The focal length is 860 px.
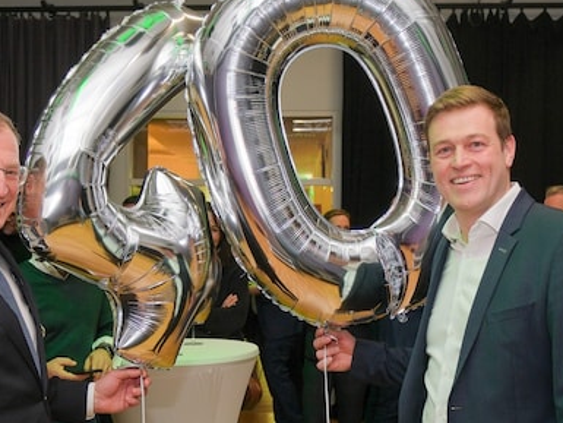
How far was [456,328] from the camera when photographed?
5.15 feet

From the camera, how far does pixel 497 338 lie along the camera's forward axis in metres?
1.45

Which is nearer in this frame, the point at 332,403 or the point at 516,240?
the point at 516,240

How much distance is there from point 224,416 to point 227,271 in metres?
0.95

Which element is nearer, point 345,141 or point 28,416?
point 28,416

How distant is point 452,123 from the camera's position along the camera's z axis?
1.50 m

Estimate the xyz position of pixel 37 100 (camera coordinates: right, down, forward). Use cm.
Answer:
(-208, -95, 724)

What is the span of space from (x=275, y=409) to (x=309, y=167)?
278cm

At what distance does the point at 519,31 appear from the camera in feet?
24.3

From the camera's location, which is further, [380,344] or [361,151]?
[361,151]

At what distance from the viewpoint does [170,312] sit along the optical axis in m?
1.64

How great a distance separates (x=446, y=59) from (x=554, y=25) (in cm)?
625

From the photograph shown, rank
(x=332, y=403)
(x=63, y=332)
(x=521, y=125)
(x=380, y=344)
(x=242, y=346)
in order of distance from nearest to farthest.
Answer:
(x=380, y=344), (x=63, y=332), (x=242, y=346), (x=332, y=403), (x=521, y=125)

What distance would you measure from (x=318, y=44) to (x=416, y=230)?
406mm

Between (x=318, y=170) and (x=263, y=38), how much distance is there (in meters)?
6.12

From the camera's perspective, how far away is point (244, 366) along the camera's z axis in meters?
3.41

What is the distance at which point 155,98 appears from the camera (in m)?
1.66

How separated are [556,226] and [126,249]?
0.75m

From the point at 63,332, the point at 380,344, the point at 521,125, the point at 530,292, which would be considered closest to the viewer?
the point at 530,292

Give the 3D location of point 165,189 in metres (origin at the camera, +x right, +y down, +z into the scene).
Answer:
(-0.22, -0.04, 1.67)

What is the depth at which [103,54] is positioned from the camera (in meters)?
1.64

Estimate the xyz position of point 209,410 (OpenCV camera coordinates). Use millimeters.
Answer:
(-276, 767, 3311)

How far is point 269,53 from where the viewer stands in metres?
1.59
